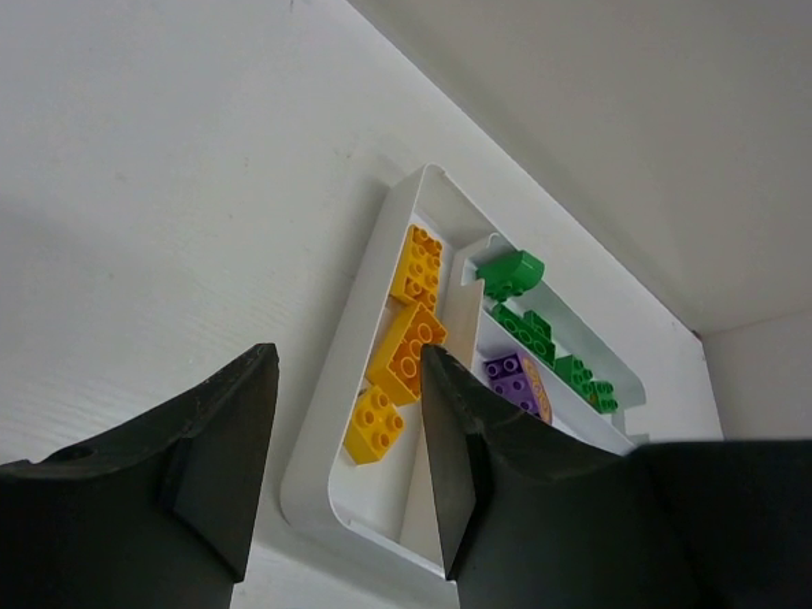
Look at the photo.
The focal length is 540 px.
Which horizontal direction in the frame should the gripper slide to line up with the green lego at [512, 274]?
Answer:
Right
The green lego at [512, 274] doesn't move. Which way, right or left, does the white tray at [369, 513] need to travel in the image to reach it?
Answer:
Right
The yellow brick at [375, 426] or the square yellow lego at [418, 274]: which is farther from the fingertips of the gripper?
Answer:
The square yellow lego
